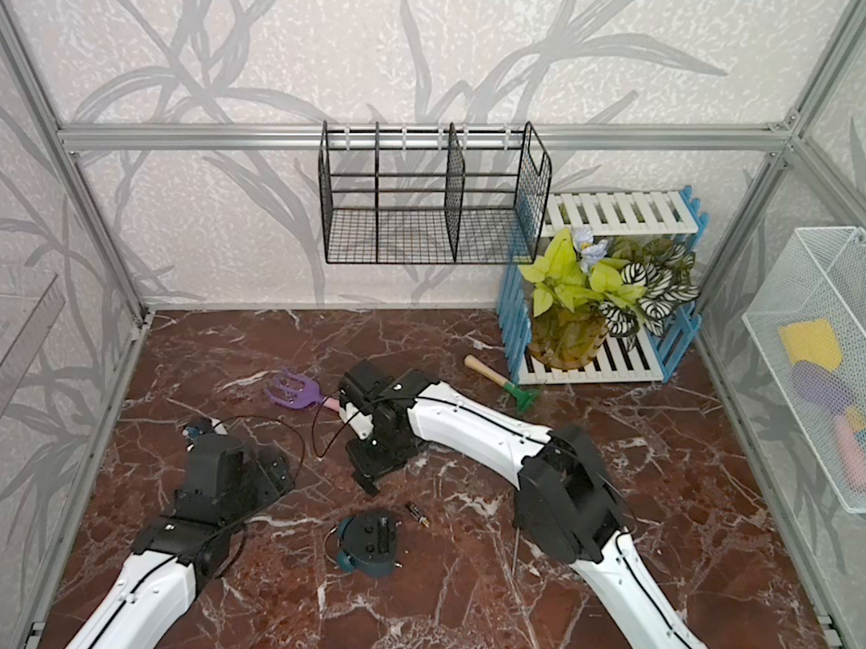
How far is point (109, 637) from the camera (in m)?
0.485
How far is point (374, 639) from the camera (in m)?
0.826
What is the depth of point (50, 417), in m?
0.978
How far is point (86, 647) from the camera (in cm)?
47.3
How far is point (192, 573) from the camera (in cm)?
57.4
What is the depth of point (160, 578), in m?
0.547
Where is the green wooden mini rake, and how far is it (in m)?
(523, 398), 1.088 m
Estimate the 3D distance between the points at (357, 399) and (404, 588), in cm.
29.6
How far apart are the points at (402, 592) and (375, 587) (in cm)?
4.0
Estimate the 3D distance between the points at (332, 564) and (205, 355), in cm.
50.7
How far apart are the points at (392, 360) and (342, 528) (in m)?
0.377
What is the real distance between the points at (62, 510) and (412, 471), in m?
0.598
